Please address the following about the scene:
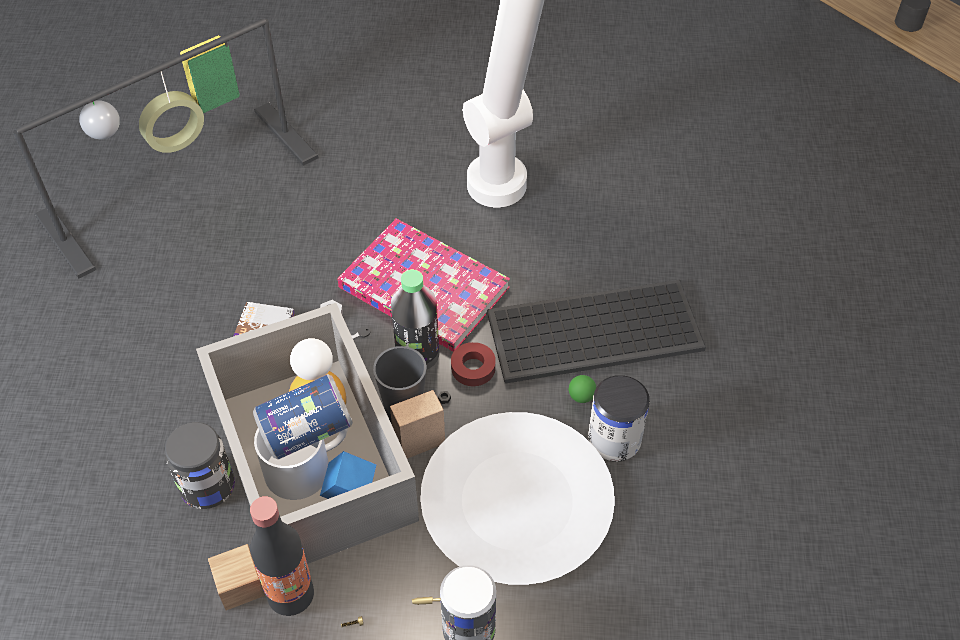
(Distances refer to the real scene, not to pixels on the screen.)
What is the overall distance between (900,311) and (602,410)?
54.6 cm

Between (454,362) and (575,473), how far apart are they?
24.3cm

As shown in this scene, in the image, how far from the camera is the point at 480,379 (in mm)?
1672

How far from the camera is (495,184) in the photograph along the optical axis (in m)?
1.874

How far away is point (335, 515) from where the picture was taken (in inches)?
57.09

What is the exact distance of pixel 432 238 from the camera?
1824mm

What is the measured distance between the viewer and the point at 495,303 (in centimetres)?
177.3

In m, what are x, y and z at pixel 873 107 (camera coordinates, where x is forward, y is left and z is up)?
(2.032, -0.686, 0.370)

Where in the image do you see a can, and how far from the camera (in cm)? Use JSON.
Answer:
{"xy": [468, 604], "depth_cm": 135.4}

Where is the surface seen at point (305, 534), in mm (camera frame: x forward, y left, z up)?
(1456, 218, -268)

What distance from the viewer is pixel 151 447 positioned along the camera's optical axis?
162.3 cm

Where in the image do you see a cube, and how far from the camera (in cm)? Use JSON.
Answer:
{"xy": [346, 475], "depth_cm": 152.1}

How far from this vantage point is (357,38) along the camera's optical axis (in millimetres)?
2145

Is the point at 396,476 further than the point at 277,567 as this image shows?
Yes

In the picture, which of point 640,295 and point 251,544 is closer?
point 251,544

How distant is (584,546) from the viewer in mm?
1513

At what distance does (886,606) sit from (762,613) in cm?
15.9

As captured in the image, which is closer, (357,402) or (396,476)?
(396,476)

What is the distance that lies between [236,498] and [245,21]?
39.53 inches
